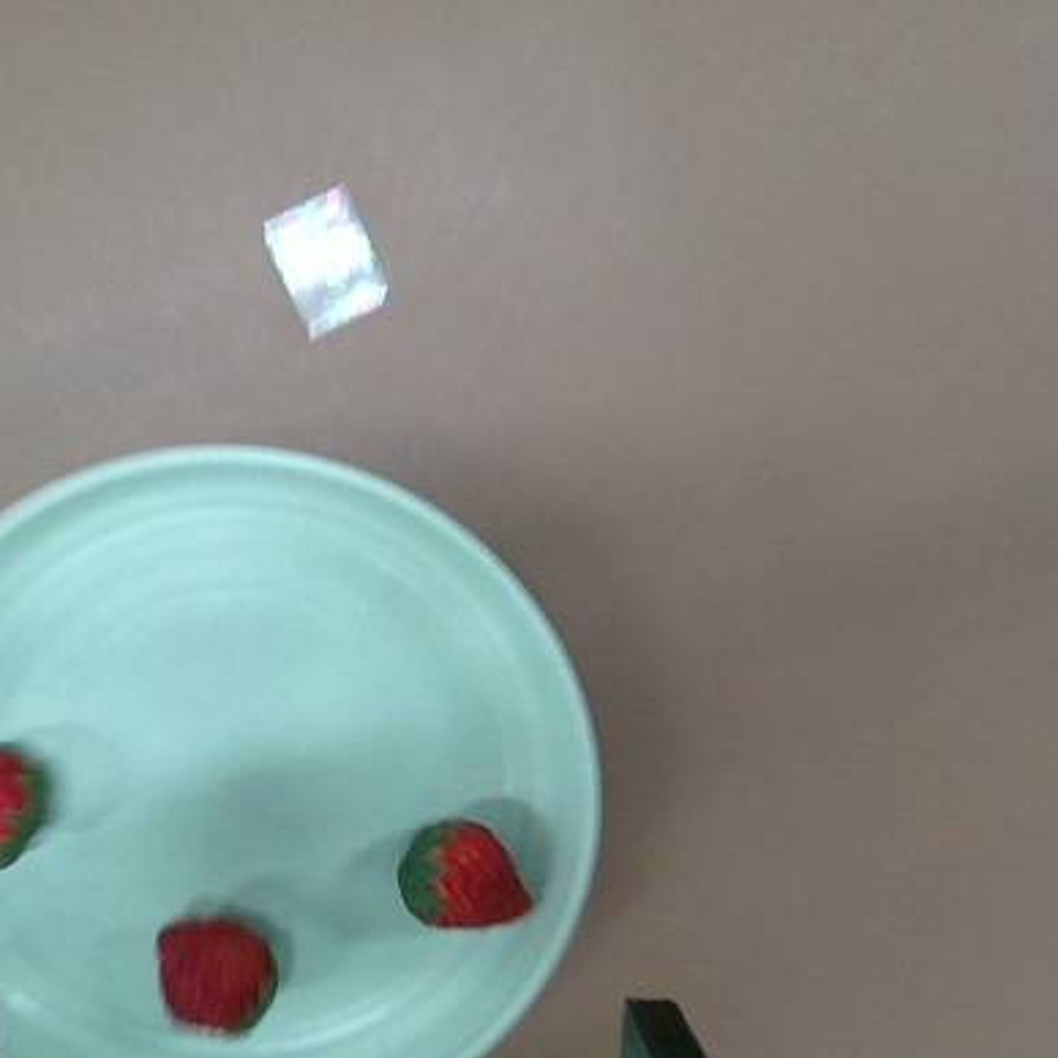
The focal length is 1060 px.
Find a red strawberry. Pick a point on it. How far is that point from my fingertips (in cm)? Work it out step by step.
Where the fingertips would meet: pixel (313, 1022), depth ≈ 16.4 cm
Red strawberry: pixel (459, 876), depth ≈ 28.7 cm
Forward = object depth - fingertip depth = 28.7 - 16.4 = 12.3 cm
Right of the fingertips ≈ 3.2 cm
Down from the fingertips ≈ 0.7 cm
Distance = √(forward² + right² + down²) = √(12.3² + 3.2² + 0.7²) = 12.7 cm
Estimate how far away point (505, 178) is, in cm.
28.5
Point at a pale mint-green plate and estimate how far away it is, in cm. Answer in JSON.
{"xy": [265, 666], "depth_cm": 30.1}
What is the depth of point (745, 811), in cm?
32.3
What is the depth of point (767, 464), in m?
0.30
